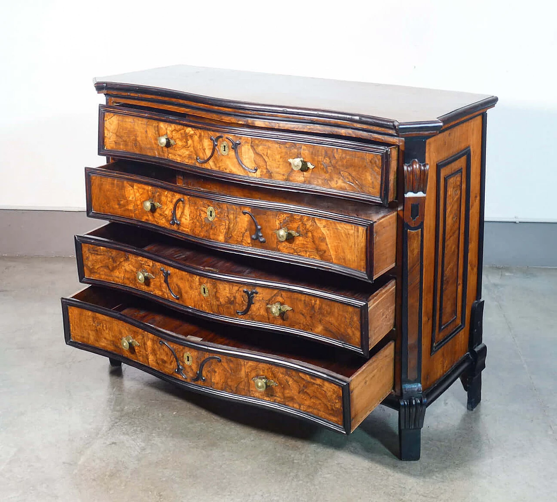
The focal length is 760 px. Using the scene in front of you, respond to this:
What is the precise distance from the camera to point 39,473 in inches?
83.0

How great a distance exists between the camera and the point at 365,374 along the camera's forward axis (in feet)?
6.23

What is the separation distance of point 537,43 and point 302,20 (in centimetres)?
99

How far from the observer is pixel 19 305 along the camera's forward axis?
3.17 m

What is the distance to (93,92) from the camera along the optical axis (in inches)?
138

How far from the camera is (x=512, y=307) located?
9.99 ft

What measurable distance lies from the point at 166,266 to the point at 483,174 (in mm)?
947

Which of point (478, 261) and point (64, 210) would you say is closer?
point (478, 261)

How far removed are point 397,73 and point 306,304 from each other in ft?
5.51

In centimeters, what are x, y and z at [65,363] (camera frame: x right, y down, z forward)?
(-76, 40, 271)

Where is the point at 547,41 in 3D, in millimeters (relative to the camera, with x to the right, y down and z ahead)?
(1116, -871, 3148)

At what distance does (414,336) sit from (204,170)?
2.35 feet

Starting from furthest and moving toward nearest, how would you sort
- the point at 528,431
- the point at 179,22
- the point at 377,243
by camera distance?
1. the point at 179,22
2. the point at 528,431
3. the point at 377,243

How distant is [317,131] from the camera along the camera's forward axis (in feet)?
6.10

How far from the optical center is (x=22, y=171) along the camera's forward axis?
366 cm

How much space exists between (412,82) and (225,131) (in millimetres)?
1535

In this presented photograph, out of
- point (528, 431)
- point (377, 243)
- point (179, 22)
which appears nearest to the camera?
point (377, 243)

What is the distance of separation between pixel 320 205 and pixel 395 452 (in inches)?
29.5

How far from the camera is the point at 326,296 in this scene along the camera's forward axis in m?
1.89

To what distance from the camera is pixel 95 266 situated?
234 centimetres

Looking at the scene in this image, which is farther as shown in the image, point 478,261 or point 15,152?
point 15,152

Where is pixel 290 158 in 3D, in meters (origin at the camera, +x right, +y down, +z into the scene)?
(0.03, -0.23, 1.91)
